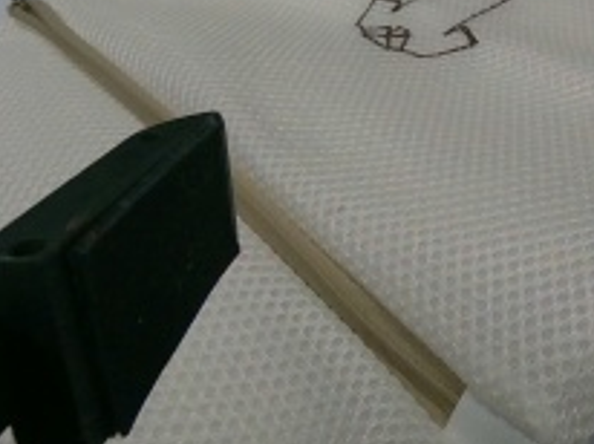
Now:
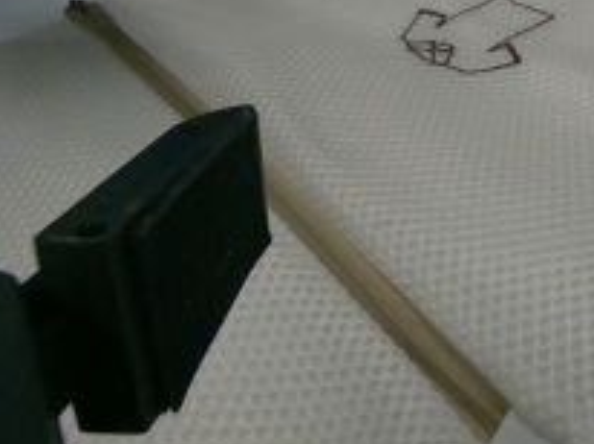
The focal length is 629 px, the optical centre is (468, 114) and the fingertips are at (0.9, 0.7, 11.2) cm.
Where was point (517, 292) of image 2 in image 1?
[471, 273]
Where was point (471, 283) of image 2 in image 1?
[425, 267]
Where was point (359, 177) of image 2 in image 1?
[312, 165]
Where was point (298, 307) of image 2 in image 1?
[252, 298]
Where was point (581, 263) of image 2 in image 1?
[534, 241]
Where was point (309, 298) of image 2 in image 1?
[263, 289]
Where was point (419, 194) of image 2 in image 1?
[372, 180]
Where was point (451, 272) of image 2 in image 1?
[404, 256]
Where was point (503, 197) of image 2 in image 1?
[457, 179]
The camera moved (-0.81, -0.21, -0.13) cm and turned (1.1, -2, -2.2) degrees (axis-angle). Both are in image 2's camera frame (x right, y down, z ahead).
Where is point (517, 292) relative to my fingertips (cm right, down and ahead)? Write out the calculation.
Same point in image 1: (471, 273)
Lens distortion: small
Corrected for the turn = (471, 273) rotated by (-1.1, 2, 2.2) degrees = (487, 286)
Parallax in x = 487 - 517 = -30 px
Pixels from centre = 487 - 468 = 19 px
Depth = (focal length · move right - pixels from centre · move ahead) / parallax = (629 · (-0.81) - 19 · (-0.13)) / (-30) = (-509.49 - (-2.47)) / (-30) = -507.02 / (-30) = 16.9 cm
Right of the camera = (x - centre x) · depth / focal length = (517 - 468) · 16.9 / 629 = 1.3 cm
Down from the camera = (y - centre y) · depth / focal length = (292 - 114) · 16.9 / 629 = 4.8 cm
From the fingertips = (right, down, depth) - fingertips = (1.3, 4.8, 16.9) - (0.9, 0.7, 11.2) = (0.4, 4.1, 5.7) cm
Between the fingers? no
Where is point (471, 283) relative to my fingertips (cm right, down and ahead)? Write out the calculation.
Same point in image 1: (425, 267)
Lens distortion: small
Corrected for the turn = (425, 267) rotated by (-1.1, 2, 2.2) degrees = (441, 278)
Parallax in x = 441 - 471 = -30 px
Pixels from centre = 441 - 468 = -27 px
Depth = (focal length · move right - pixels from centre · move ahead) / parallax = (629 · (-0.81) - (-27) · (-0.13)) / (-30) = (-509.49 - 3.51) / (-30) = -513 / (-30) = 17.1 cm
Right of the camera = (x - centre x) · depth / focal length = (471 - 468) · 17.1 / 629 = 0.1 cm
Down from the camera = (y - centre y) · depth / focal length = (283 - 114) · 17.1 / 629 = 4.6 cm
From the fingertips = (right, down, depth) - fingertips = (0.1, 4.6, 17.1) - (0.9, 0.7, 11.2) = (-0.8, 3.9, 5.9) cm
Between the fingers? no
